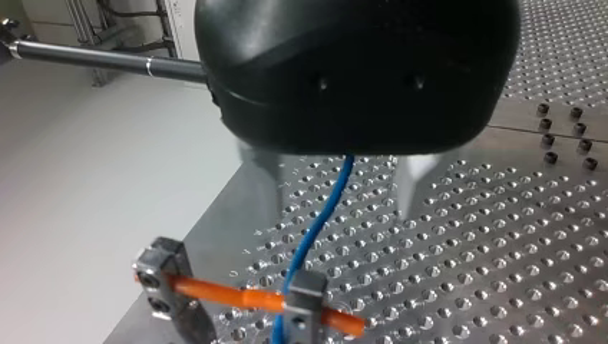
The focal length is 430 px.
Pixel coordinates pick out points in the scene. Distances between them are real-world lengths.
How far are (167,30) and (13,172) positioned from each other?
3.101 feet

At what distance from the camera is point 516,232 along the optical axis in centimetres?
31.2

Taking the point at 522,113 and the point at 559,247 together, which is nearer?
the point at 559,247

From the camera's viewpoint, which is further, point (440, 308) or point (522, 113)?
point (522, 113)

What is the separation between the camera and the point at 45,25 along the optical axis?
235.3cm

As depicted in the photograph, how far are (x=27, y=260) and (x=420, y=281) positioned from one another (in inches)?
52.37

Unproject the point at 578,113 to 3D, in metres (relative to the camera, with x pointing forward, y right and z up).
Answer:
(0.431, 0.267, 0.067)

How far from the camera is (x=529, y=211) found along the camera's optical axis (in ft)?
1.09

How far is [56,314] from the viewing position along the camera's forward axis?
112.0 cm

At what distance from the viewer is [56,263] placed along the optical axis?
125.3 centimetres

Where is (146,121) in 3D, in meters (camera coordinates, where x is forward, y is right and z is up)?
(1.829, -0.672, 0.253)

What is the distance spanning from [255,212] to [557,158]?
10.19 inches

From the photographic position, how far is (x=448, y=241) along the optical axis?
309 millimetres

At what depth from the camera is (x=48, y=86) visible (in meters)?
2.11

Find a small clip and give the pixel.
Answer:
(301, 297)

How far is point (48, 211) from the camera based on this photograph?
4.671 feet

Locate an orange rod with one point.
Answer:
(215,293)

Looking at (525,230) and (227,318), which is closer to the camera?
(227,318)

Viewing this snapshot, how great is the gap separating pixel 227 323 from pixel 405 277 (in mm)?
116
